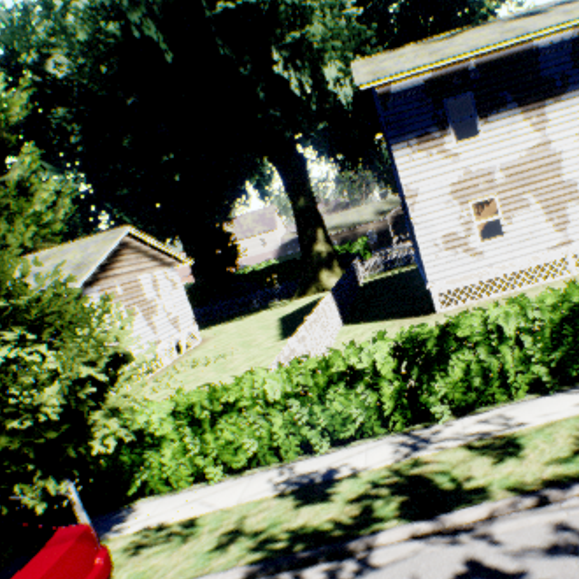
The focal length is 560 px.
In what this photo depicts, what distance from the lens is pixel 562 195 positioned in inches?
729

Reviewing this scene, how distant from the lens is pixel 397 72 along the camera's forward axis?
59.2 feet

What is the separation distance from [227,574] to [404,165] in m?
15.3

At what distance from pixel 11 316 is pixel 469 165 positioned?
1517 cm

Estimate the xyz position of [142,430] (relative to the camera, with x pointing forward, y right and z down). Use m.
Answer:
(10.97, -2.62, 2.67)

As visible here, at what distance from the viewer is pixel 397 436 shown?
32.7ft

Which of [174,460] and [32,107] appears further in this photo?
[32,107]

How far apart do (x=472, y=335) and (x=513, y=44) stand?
12139 millimetres

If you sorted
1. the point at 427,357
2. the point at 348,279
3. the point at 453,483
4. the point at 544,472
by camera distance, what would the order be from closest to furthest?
the point at 544,472 → the point at 453,483 → the point at 427,357 → the point at 348,279

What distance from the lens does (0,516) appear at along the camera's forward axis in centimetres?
1178

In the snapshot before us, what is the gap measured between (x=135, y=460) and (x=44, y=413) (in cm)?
333

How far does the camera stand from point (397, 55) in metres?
22.1

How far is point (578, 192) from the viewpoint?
1840cm

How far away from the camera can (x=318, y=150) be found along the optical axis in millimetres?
77850

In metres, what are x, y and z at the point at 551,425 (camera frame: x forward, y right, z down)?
(8.16, 4.15, 2.15)

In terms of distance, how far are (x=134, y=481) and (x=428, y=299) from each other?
15.3m

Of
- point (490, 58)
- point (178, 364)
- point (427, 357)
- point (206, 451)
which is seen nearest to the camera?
point (427, 357)

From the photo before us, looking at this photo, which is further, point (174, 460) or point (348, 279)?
point (348, 279)

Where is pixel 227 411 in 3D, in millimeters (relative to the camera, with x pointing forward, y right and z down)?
(11523, -1166, 2477)

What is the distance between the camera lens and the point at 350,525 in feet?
24.5

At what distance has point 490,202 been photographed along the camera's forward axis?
20783 mm

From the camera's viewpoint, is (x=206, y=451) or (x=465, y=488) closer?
(x=465, y=488)

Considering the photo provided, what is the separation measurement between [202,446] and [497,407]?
218 inches
